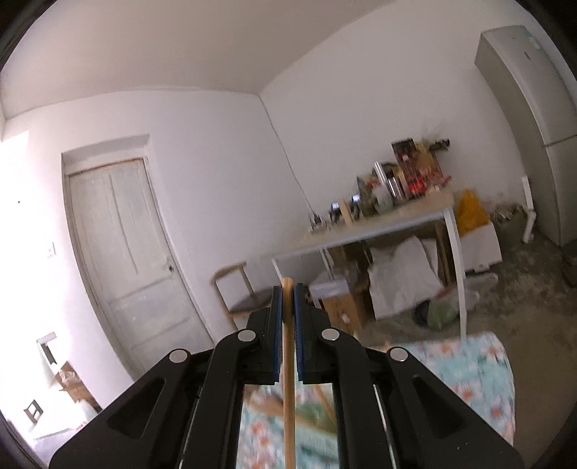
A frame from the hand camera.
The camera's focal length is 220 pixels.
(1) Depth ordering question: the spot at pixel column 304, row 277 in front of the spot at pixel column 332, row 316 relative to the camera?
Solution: No.
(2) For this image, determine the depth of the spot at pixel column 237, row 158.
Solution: Measured from the camera, the spot at pixel column 237, row 158 is 2.2 meters away.
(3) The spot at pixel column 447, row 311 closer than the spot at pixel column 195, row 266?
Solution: Yes.
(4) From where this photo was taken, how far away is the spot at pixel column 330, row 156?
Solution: From the viewpoint of this photo, the spot at pixel column 330, row 156 is 2.3 meters away.
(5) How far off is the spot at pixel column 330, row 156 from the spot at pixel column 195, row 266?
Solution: In the real scene, the spot at pixel column 195, row 266 and the spot at pixel column 330, row 156 are separated by 1.8 meters, point to point.
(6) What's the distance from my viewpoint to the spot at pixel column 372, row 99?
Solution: By my estimate, the spot at pixel column 372, row 99 is 1.8 meters from the camera.
